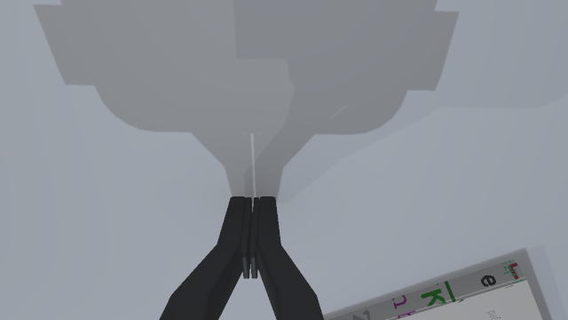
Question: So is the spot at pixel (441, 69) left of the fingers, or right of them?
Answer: right

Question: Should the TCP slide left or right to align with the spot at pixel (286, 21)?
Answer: right

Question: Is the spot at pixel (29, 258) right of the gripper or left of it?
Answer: left

